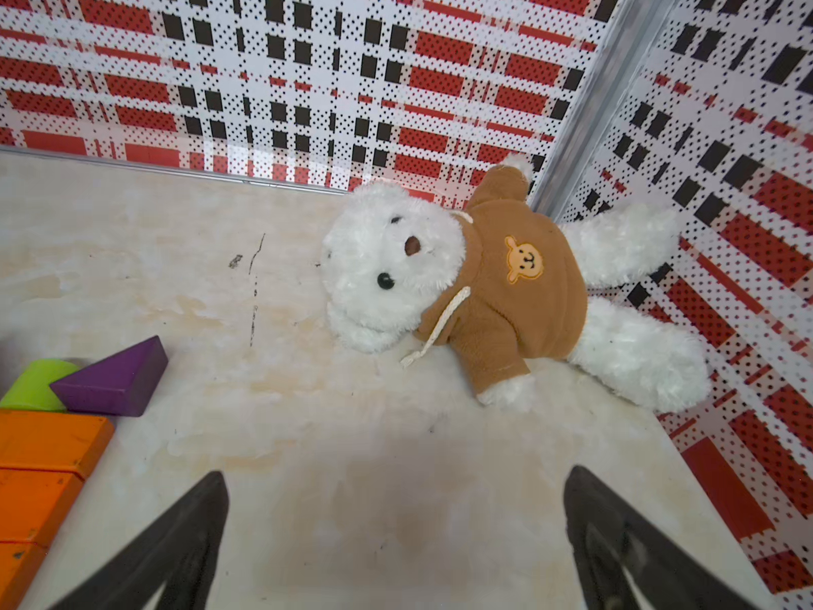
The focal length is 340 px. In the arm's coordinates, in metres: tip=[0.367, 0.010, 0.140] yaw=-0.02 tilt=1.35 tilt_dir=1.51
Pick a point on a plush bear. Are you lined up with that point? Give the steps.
Plush bear: pixel (478, 280)
Where the gripper would land if lowered vertically: (345, 607)
Gap right in the image ≈ 0.079 m
Gap up in the image ≈ 0.174 m
Image right, in the arm's axes = (cos(yaw), sin(yaw)) = (cos(-0.02), sin(-0.02)) = (1.000, -0.020)
Image up, in the arm's axes = (-sin(yaw), cos(yaw)) = (0.020, 1.000)
Move = gap right × image right + gap up × image up = 0.079 × (1.000, -0.020) + 0.174 × (0.020, 1.000) = (0.082, 0.172) m
New position = tip + move = (0.367, 0.010) + (0.082, 0.172) = (0.449, 0.182) m
Length of the move = √(0.082² + 0.172²) = 0.191 m
Lined up (within 0.02 m)? 0.191 ≥ 0.02, so no
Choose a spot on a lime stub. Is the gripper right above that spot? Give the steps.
Lime stub: pixel (38, 387)
Where the gripper would land if lowered vertically: (345, 607)
Gap right in the image ≈ -0.196 m
Gap up in the image ≈ 0.084 m
Image right, in the arm's axes = (cos(yaw), sin(yaw)) = (cos(-0.02), sin(-0.02)) = (1.000, -0.020)
Image up, in the arm's axes = (-sin(yaw), cos(yaw)) = (0.020, 1.000)
Move = gap right × image right + gap up × image up = -0.196 × (1.000, -0.020) + 0.084 × (0.020, 1.000) = (-0.194, 0.088) m
New position = tip + move = (0.367, 0.010) + (-0.194, 0.088) = (0.173, 0.098) m
Length of the move = √((-0.194)² + 0.088²) = 0.213 m
Lined up (within 0.02 m)? 0.213 ≥ 0.02, so no
